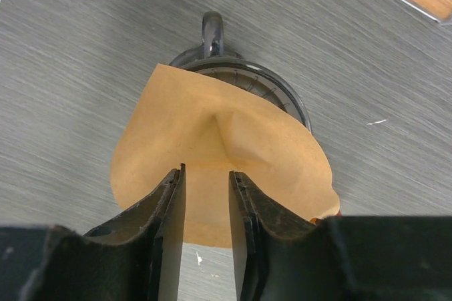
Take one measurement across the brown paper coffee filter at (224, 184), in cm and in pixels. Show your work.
Real size ≈ 8.4 cm
Opposite edges: (196, 243), (265, 100)
Apparent size = sqrt((265 - 196)^2 + (243 - 100)^2) = 159 px
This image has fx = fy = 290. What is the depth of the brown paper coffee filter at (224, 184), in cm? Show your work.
Distance = focal length * real size / apparent size = 290 * 8.4 / 159 = 15.3 cm
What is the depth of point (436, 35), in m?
0.322
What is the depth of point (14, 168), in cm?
34.1
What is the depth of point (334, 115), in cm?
34.6
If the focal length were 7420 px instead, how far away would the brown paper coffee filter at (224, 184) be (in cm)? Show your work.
Distance = focal length * real size / apparent size = 7420 * 8.4 / 159 = 392.0 cm
